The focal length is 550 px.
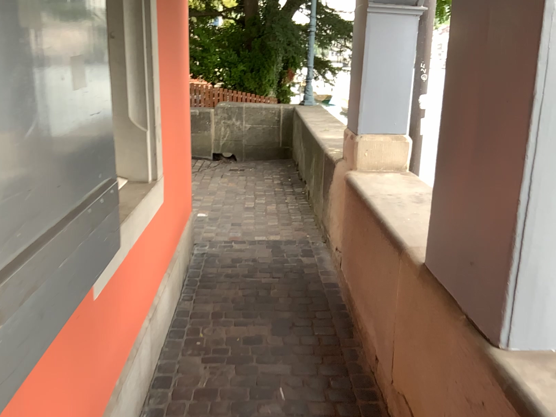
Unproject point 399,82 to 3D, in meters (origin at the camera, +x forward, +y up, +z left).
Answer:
(3.32, 0.75, -0.73)

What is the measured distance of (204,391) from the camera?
230cm

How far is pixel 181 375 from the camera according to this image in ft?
7.87

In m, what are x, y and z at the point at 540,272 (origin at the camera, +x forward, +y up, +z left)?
(1.30, -0.15, -0.62)

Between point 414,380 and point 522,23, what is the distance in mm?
1164

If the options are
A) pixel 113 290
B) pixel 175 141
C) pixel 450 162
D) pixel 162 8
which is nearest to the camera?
pixel 450 162

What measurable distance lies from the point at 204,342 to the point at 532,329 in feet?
5.57

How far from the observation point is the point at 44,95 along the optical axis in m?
1.04

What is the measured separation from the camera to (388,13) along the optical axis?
10.5 ft

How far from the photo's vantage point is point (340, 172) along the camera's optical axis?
12.3ft

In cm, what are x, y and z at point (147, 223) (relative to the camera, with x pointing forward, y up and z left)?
(230, -6, 55)

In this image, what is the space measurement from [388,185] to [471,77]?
1530 millimetres

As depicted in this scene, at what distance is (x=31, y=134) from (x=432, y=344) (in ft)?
4.13

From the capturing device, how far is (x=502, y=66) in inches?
51.5

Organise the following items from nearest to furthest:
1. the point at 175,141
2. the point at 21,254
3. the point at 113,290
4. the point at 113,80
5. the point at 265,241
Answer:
the point at 21,254
the point at 113,290
the point at 113,80
the point at 175,141
the point at 265,241

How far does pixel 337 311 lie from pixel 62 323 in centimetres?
206

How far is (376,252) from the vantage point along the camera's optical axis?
2.51 metres

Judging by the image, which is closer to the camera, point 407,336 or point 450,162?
point 450,162

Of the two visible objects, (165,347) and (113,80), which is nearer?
(113,80)

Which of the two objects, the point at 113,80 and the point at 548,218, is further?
the point at 113,80

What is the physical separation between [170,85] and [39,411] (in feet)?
6.31

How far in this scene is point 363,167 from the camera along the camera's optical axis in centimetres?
341

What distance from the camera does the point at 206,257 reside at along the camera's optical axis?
3.81 meters
